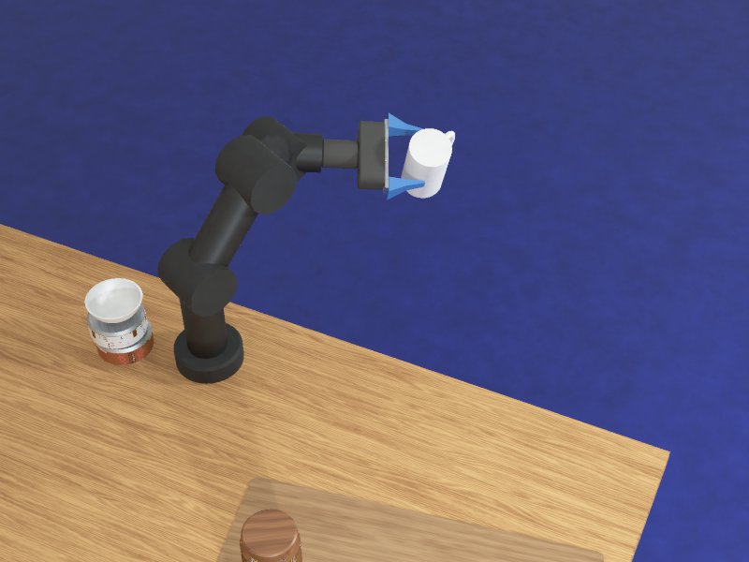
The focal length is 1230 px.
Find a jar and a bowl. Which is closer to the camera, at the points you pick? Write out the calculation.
Jar: at (270, 538), depth ≈ 143.0 cm
Bowl: at (113, 300), depth ≈ 181.4 cm
Depths: 143.0 < 181.4
Closer: jar
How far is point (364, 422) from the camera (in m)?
1.743
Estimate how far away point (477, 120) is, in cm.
357.9
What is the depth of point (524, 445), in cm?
171.3
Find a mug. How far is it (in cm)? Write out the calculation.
Location: (428, 160)
Opposite edges: (407, 157), (445, 167)
Apparent span = √((445 − 407)² + (167 − 157)²) = 39 px
Real span ≈ 6.1 cm
Depth = focal length × real span ÷ apparent span = 1230 × 6.1 ÷ 39 = 192.4 cm
